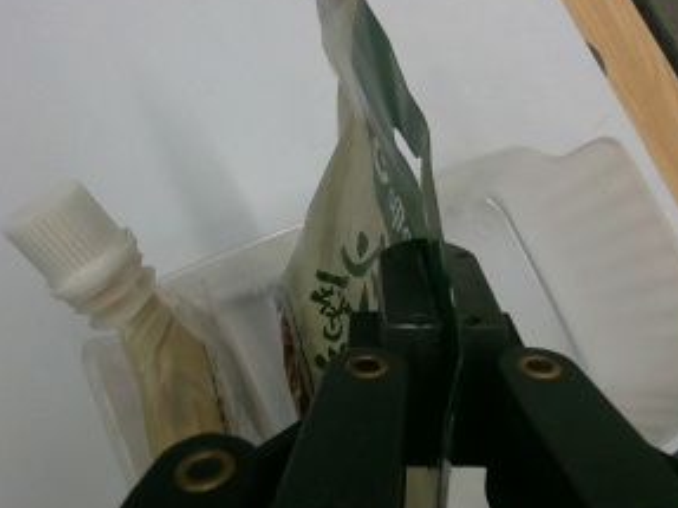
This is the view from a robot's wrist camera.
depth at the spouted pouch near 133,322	5 inches
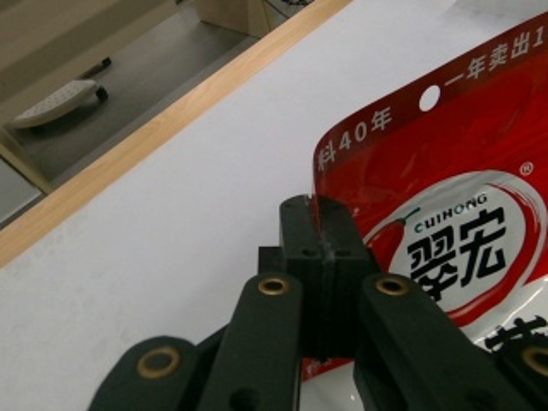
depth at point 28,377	11 inches
